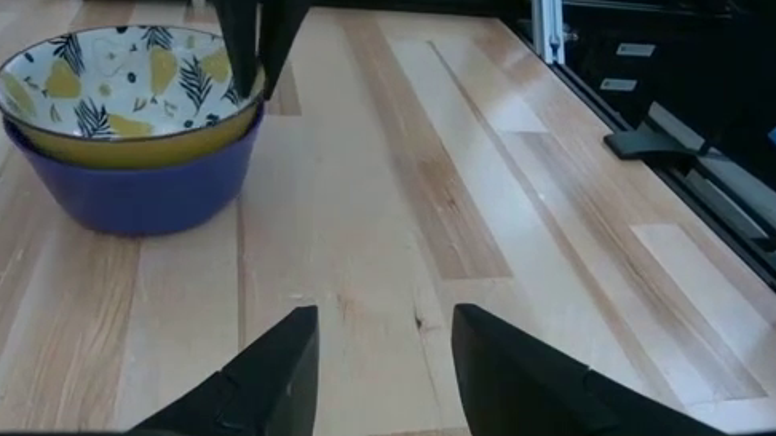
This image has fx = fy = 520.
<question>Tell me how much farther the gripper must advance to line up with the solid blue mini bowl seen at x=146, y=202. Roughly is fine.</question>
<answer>120 mm</answer>
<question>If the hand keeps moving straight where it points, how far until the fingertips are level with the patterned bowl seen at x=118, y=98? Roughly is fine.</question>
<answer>179 mm</answer>
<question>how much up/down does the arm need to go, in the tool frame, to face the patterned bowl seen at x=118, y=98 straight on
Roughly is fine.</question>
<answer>up 34 mm</answer>
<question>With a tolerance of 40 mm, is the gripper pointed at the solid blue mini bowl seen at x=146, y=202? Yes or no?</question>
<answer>no</answer>
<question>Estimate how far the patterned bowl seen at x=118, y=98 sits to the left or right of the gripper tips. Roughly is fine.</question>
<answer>left 127 mm</answer>
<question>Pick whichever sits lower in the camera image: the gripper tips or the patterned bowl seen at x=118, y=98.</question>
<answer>the gripper tips</answer>
